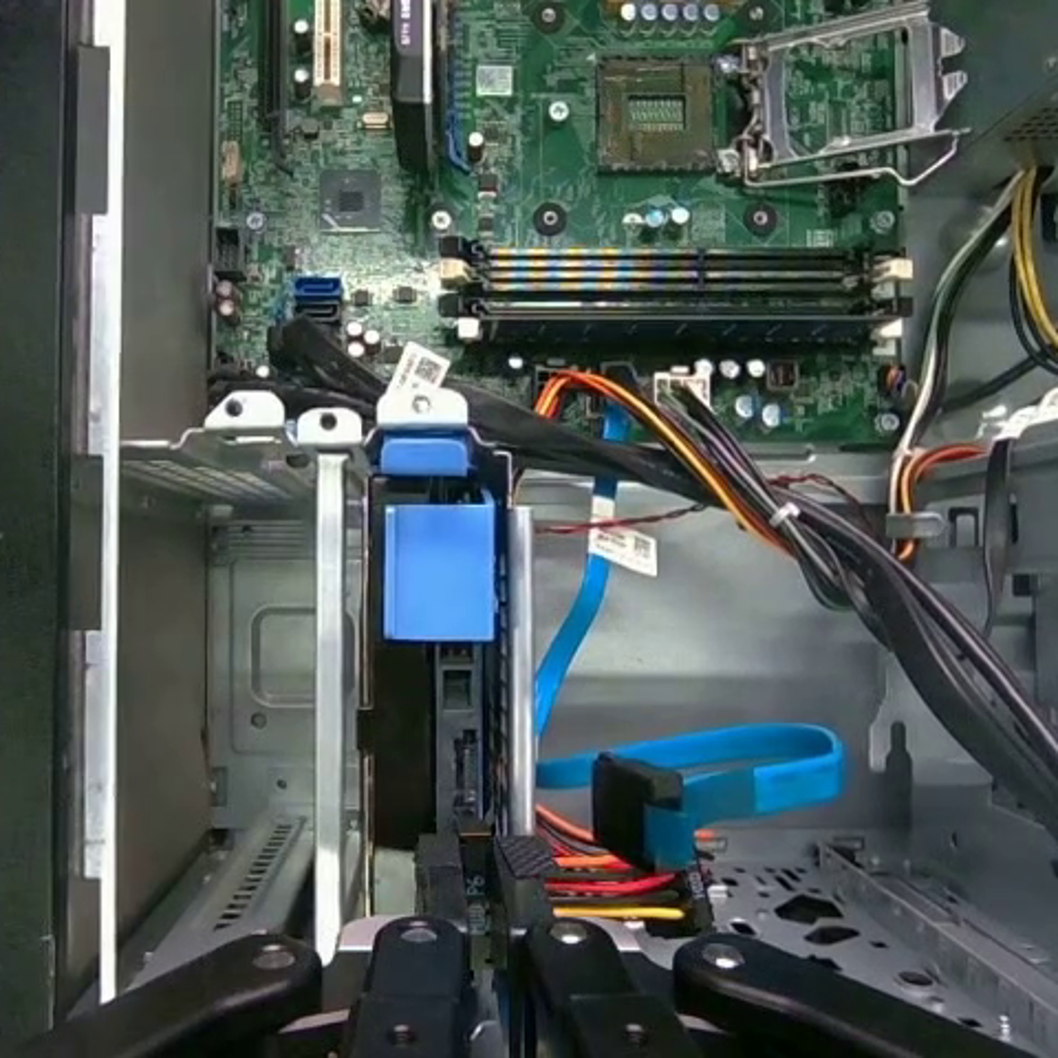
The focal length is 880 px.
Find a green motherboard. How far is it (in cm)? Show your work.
Location: (587, 111)
Opposite edges: (219, 223), (900, 223)
Apparent span = 900 − 219 = 681 px
Real span ≈ 24.3 cm
Depth = focal length × real span / apparent span = 880 × 24.3 / 681 = 31.4 cm
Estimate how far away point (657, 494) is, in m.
0.282
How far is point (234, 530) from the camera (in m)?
0.324
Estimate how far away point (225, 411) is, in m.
0.169
